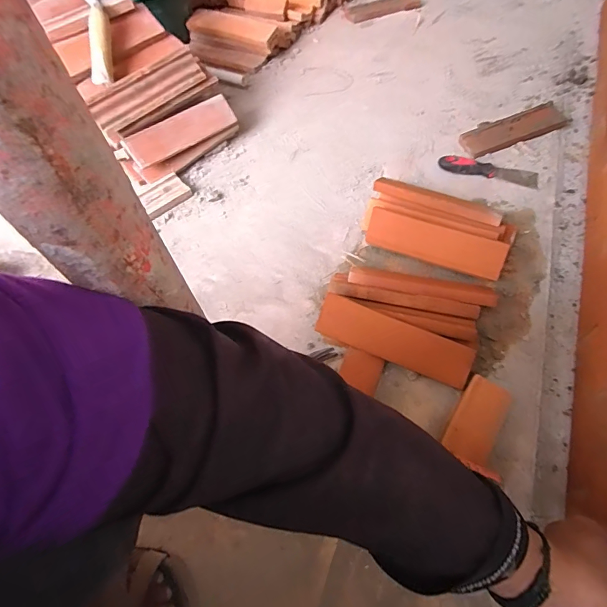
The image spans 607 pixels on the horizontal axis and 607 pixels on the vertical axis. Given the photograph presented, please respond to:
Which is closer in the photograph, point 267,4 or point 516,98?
point 516,98

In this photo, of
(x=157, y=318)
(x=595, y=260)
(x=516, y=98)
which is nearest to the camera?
(x=157, y=318)

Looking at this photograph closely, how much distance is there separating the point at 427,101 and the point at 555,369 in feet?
2.319

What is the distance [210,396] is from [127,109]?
78.3cm

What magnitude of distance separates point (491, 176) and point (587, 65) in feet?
1.757

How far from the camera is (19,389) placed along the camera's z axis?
0.134 m

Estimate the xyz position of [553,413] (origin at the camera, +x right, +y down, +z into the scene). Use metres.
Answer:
(0.363, 0.159, 0.534)

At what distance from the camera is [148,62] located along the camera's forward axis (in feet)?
2.647

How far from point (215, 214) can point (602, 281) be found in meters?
0.693

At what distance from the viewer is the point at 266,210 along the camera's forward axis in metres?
0.807

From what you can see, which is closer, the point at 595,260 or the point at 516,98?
the point at 595,260

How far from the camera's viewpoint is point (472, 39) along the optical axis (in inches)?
42.50

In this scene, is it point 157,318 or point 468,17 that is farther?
point 468,17

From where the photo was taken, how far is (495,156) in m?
0.819

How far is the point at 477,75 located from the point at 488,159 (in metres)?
0.326

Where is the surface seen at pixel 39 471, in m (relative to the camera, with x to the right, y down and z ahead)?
(-0.083, 0.054, 0.136)

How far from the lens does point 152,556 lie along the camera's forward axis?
48.7 centimetres

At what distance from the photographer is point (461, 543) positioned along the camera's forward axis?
0.792ft

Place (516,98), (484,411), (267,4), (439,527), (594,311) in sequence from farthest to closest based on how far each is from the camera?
(267,4) → (516,98) → (594,311) → (484,411) → (439,527)

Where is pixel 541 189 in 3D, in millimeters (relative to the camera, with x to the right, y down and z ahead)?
(478, -228, 756)

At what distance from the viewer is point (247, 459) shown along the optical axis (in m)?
0.186

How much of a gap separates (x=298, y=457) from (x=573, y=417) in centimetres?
51.7

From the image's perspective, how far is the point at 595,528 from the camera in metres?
0.302
